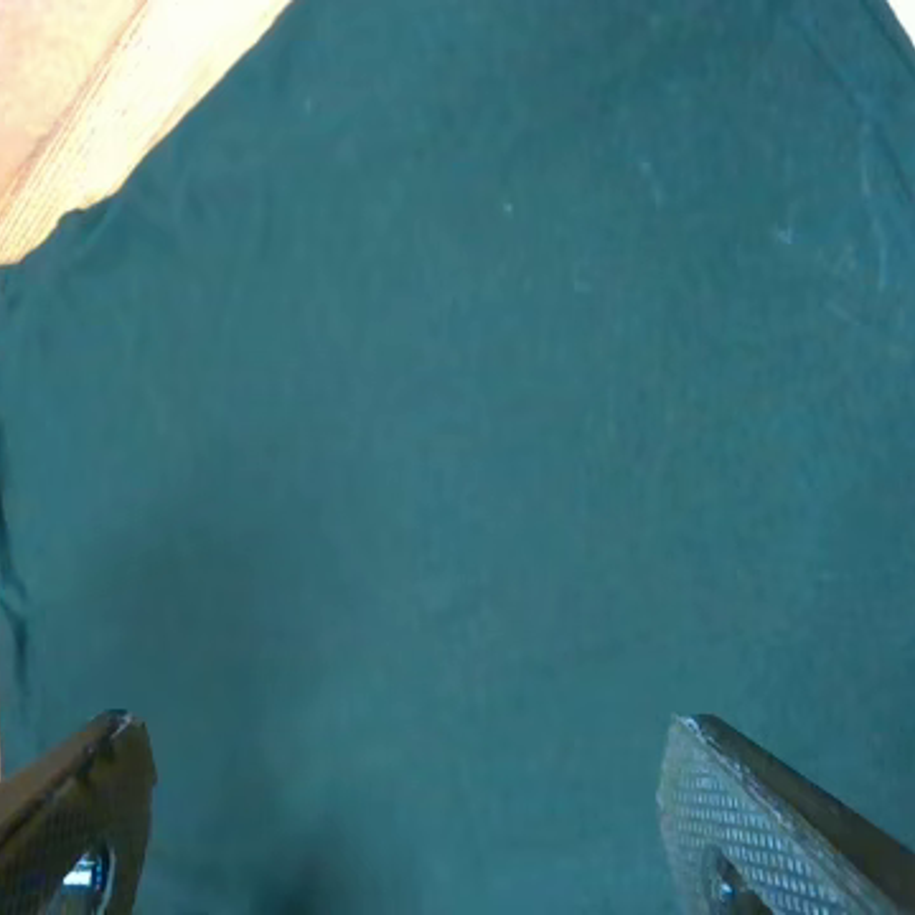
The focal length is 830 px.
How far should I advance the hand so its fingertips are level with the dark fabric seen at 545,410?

About 9.6 inches.

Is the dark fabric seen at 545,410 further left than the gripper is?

No.

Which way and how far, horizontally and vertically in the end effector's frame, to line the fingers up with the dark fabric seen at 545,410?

Right 2.2 inches / down 2.1 inches.

